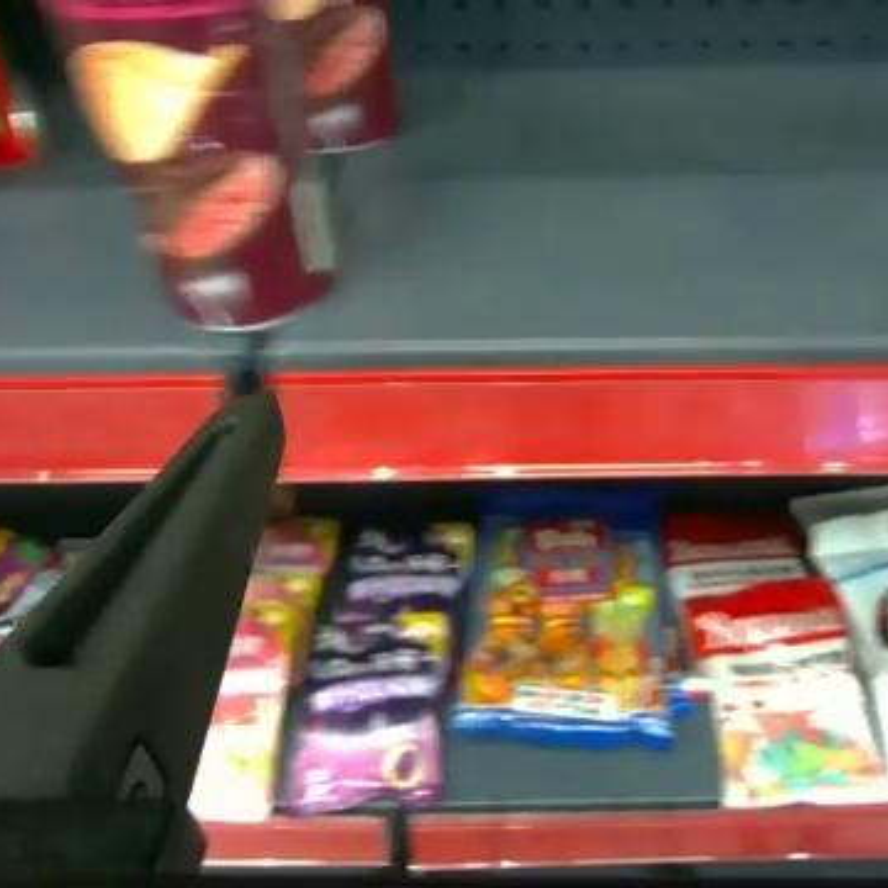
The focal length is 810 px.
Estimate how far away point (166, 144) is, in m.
0.259
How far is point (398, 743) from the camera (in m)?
0.610
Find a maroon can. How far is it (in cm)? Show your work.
Pixel: (186, 82)
Opposite edges: (125, 174), (302, 114)
Apparent size = sqrt((302 - 125)**2 + (174 - 114)**2) = 187 px
True size ~ 6.2 cm
Distance from the camera = focal length * true size / apparent size = 810 * 6.2 / 187 = 26.9 cm
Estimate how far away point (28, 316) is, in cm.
31.6
